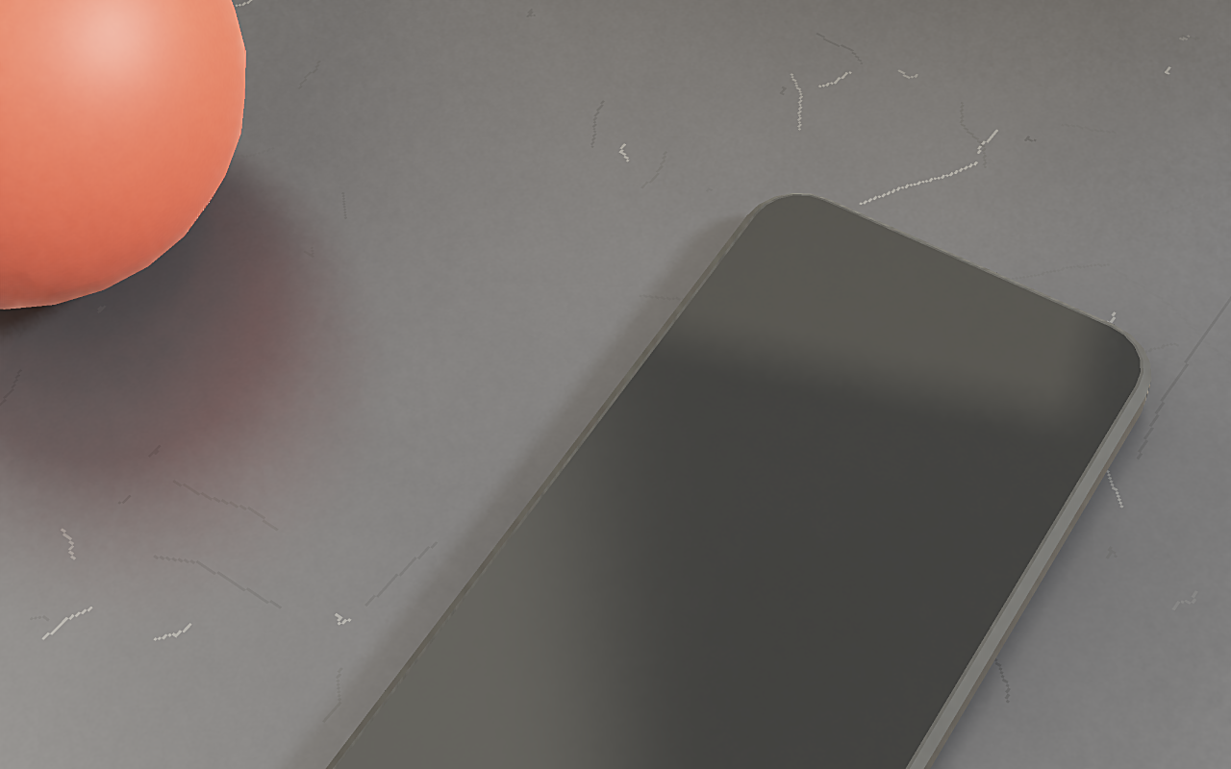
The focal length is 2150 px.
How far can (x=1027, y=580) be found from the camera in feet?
1.061

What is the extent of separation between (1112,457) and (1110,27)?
0.099m

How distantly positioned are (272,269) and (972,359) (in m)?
0.122

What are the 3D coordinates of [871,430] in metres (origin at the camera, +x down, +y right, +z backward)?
(0.007, 0.041, -0.340)

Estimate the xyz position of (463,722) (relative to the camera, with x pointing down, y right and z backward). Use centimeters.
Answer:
(4.9, -2.2, -31.3)

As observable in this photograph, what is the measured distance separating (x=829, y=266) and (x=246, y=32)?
12.6 centimetres

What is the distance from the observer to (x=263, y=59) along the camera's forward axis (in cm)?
40.4

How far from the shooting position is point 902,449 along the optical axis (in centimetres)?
33.7

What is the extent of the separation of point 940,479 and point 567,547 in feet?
0.193

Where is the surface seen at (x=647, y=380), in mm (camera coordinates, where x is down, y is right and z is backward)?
(-1, 5, -347)

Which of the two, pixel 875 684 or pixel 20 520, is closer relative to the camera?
pixel 875 684

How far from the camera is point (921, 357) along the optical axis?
34.7 centimetres

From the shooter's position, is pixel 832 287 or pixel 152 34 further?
pixel 832 287

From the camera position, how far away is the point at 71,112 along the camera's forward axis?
0.323 meters

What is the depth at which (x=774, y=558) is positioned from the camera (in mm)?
327

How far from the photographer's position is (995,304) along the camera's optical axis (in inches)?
13.89

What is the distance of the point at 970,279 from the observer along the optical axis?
0.356 meters

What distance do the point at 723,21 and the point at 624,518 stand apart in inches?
4.58

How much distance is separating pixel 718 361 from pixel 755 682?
0.191ft

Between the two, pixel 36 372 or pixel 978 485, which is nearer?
pixel 978 485

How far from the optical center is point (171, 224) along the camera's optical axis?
348mm
